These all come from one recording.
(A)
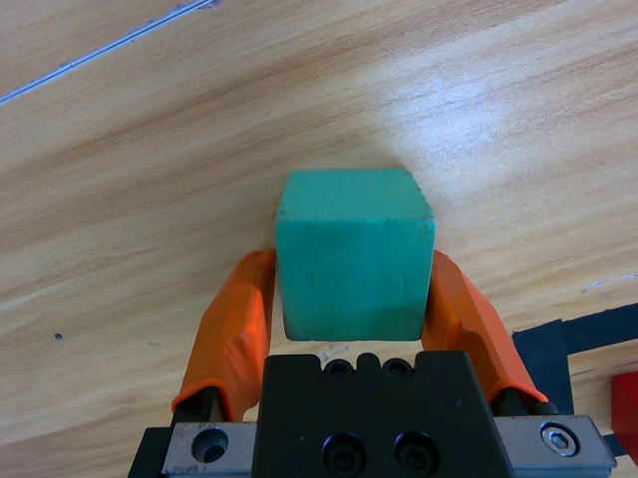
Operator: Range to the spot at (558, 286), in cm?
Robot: 15.3
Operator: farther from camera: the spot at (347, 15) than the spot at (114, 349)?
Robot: No
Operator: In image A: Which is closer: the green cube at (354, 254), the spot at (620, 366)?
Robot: green cube at (354, 254)
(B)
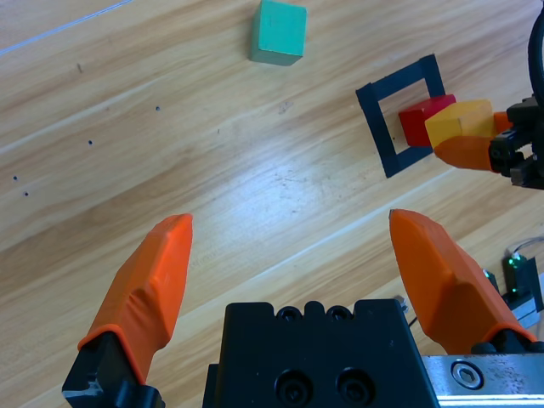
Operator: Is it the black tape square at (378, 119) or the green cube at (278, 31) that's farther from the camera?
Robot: black tape square
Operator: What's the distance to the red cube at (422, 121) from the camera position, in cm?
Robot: 33.4
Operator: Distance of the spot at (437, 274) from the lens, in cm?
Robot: 9.8
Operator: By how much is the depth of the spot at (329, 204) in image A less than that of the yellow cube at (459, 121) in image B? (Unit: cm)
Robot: 18.2
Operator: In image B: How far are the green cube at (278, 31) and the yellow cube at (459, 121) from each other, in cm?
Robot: 17.3
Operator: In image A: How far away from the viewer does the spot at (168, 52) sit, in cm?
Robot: 11.7
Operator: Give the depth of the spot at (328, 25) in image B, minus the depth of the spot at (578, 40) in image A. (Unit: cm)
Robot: 21.8
